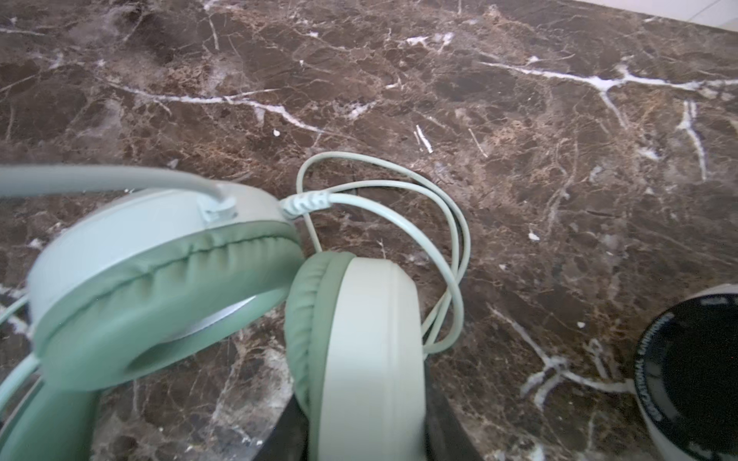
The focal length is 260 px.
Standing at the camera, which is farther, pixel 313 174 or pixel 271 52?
pixel 271 52

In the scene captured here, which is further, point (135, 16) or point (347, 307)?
point (135, 16)

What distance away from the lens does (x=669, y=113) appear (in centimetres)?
20.8

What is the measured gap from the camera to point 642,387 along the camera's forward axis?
0.13 metres

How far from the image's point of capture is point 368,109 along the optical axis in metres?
0.22

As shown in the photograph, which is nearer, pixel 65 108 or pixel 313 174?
pixel 313 174

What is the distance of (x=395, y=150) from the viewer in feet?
0.67

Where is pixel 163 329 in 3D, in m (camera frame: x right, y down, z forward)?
(-0.065, 0.030, 0.082)

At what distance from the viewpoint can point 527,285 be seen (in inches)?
6.69

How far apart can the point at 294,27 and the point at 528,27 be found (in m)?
0.22

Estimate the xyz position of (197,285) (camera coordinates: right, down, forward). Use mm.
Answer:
(-54, 17, 82)

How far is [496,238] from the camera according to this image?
18.0cm

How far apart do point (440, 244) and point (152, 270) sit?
153 mm

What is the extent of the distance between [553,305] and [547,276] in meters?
0.02

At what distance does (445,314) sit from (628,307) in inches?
4.58

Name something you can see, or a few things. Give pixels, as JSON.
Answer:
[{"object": "pale green cable", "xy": [308, 202]}]

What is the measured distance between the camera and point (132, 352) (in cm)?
8.3

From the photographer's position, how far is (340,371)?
0.07 metres
